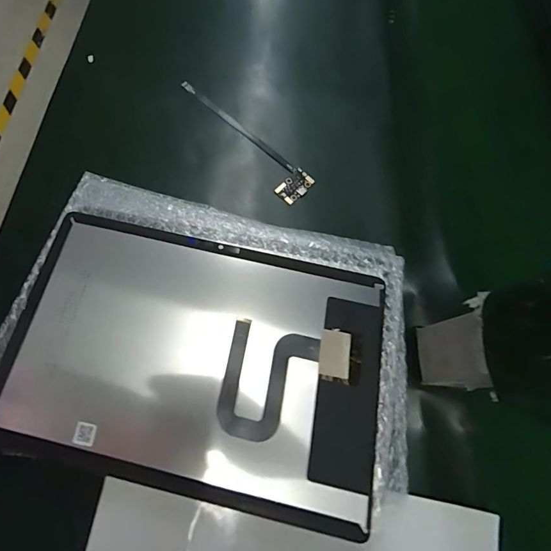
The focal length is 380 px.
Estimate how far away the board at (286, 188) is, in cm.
38.6
